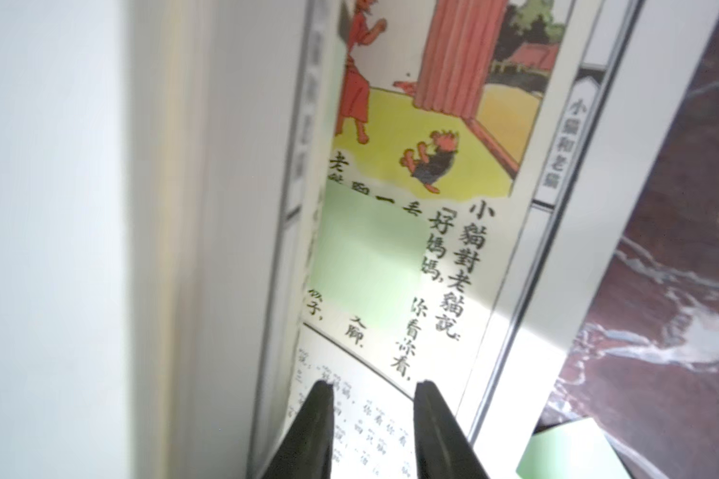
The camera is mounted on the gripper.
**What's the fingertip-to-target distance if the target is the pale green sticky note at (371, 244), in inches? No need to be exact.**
2 in.

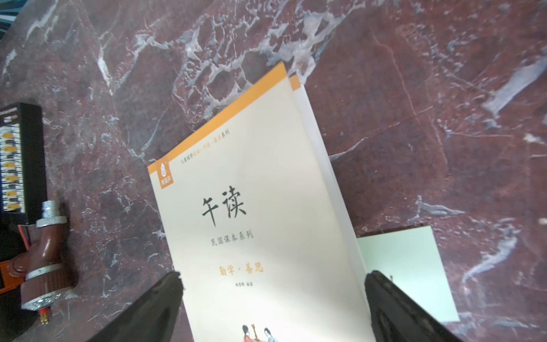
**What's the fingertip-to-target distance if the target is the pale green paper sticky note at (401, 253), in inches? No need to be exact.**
3 in.

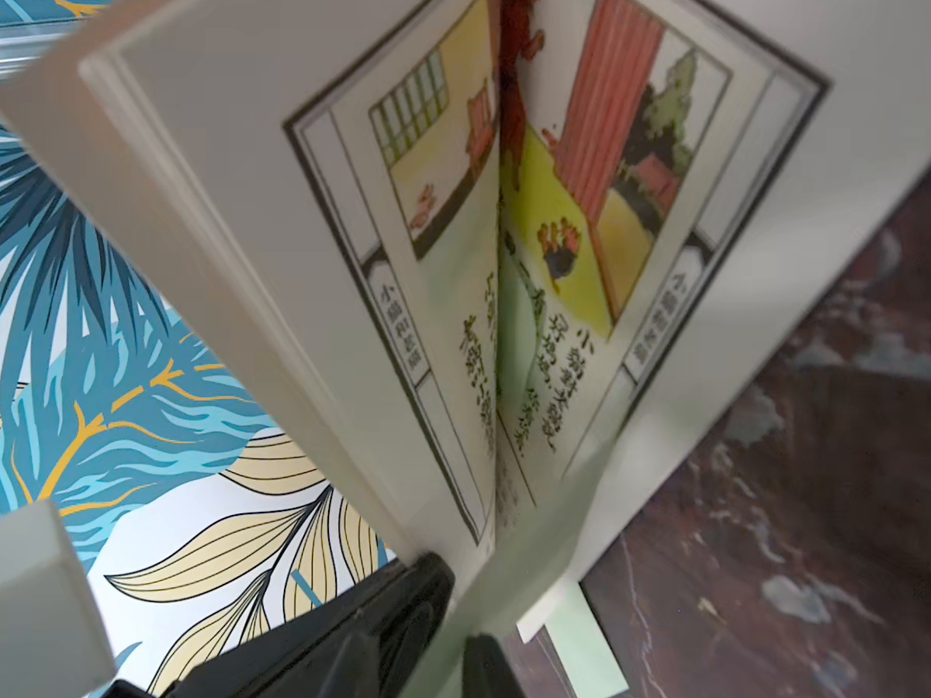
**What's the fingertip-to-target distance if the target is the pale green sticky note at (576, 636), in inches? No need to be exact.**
5 in.

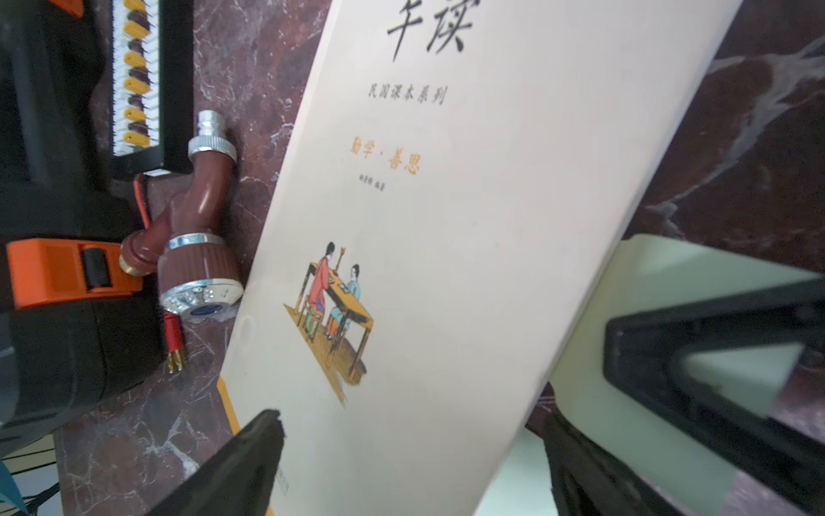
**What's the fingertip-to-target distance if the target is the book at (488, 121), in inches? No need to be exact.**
4 in.

